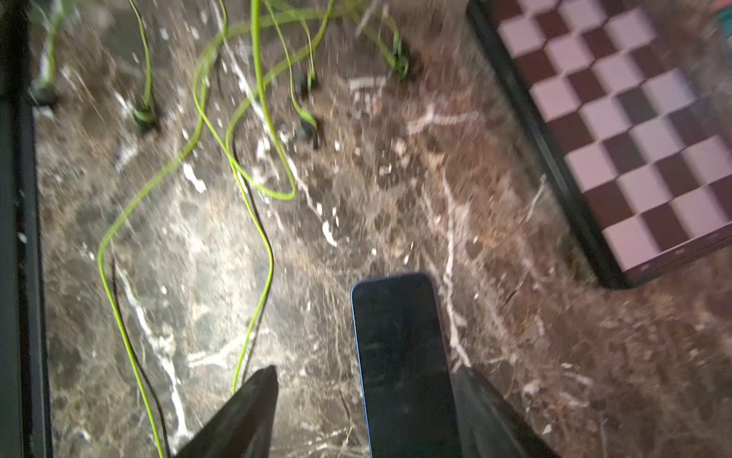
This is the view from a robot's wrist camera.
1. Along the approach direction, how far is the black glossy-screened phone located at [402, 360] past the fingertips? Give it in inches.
3.2
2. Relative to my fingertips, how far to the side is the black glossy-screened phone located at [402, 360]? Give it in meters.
0.031 right
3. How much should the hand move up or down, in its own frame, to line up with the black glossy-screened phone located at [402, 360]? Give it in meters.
0.090 down
